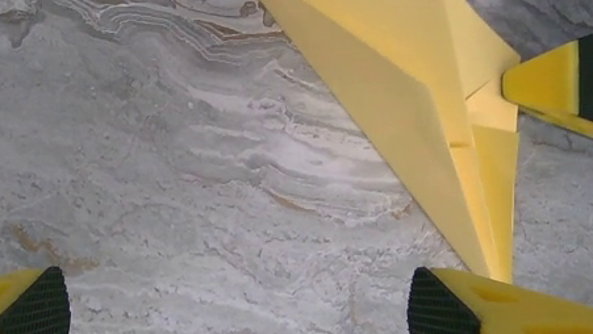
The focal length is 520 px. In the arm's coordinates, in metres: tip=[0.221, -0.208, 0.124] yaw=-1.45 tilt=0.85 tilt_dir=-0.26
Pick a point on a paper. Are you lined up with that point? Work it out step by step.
Paper: at (396, 50)
Where the gripper would land if lowered straight down: (124, 287)
Offset right in the image ≈ 0.113 m
Offset up in the image ≈ 0.102 m
Image right, in the arm's axes = (cos(yaw), sin(yaw)) = (cos(-1.45), sin(-1.45)) = (0.121, -0.993)
Image up, in the arm's axes = (-sin(yaw), cos(yaw)) = (0.993, 0.121)
Move = offset right × image right + offset up × image up = 0.113 × (0.121, -0.993) + 0.102 × (0.993, 0.121) = (0.115, -0.100) m
Target = tip + move = (0.221, -0.208) + (0.115, -0.100) = (0.336, -0.308) m
Distance to move = √(0.115² + (-0.100)²) = 0.152 m
Lined up (within 0.02 m)? 0.152 ≥ 0.02, so no
